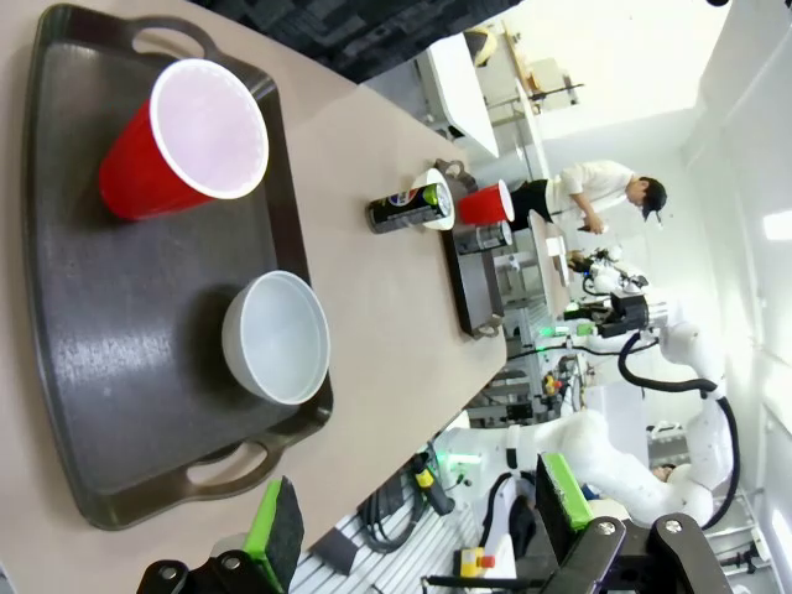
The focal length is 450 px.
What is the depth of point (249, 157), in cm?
29.6
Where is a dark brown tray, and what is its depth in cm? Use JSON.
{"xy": [130, 297], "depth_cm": 31.0}
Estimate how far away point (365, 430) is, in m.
0.578
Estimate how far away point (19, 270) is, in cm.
22.5
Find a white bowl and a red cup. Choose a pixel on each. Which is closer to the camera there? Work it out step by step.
White bowl: at (276, 334), depth ≈ 41.9 cm
Red cup: at (488, 207), depth ≈ 96.7 cm
Depths: 41.9 < 96.7
Closer: white bowl
